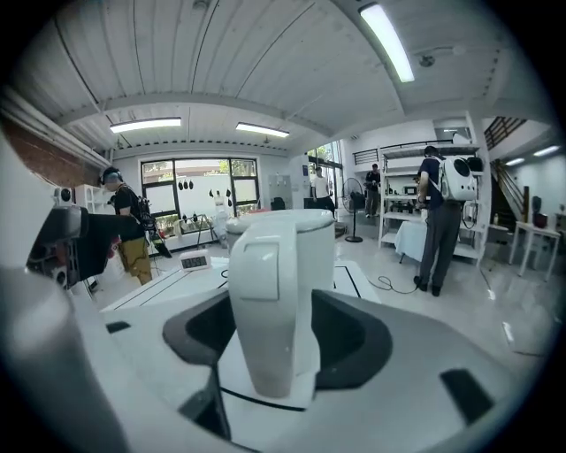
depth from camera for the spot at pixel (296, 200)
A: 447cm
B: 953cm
A
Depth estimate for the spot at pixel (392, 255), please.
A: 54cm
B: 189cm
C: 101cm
B
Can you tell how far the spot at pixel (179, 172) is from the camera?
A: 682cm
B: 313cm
B
